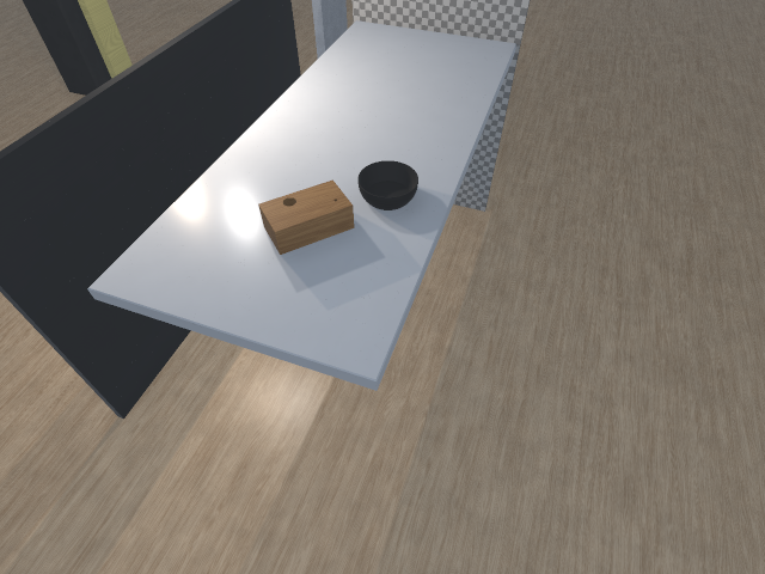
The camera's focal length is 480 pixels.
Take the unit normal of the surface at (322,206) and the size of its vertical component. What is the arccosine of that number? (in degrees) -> 0°
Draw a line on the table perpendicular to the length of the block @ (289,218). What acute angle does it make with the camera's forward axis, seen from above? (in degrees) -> 29°
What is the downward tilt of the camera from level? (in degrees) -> 49°
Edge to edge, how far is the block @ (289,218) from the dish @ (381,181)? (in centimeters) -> 4.2 centimeters
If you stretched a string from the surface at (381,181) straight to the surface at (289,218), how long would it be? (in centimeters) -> 23.5 centimeters
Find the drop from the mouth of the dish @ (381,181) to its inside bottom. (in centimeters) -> 3.9 centimeters
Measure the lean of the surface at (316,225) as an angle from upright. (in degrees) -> 1°
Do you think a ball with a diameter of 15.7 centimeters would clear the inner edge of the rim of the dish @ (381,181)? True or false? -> False
